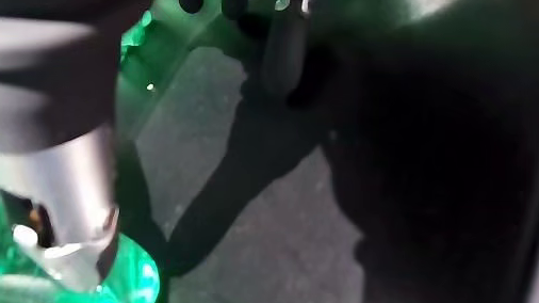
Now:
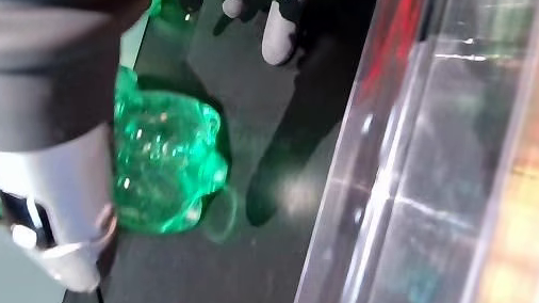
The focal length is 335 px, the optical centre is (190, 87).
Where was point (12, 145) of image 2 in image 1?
on the gripper
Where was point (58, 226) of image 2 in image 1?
on the gripper
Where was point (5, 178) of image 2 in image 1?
on the gripper
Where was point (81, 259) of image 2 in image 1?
on the gripper
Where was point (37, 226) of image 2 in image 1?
on the gripper
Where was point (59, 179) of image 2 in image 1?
on the gripper
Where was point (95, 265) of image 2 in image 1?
on the gripper
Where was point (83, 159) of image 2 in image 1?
on the gripper
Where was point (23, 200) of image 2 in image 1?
on the gripper
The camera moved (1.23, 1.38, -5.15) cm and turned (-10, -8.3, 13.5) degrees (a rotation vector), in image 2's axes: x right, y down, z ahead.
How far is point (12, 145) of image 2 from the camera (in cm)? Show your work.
Same point in image 1: it moves with the camera, so can't triangulate
Depth by eye ~ 6.1 cm
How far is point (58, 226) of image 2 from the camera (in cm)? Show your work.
Same point in image 1: it moves with the camera, so can't triangulate
Depth by eye ~ 7.4 cm
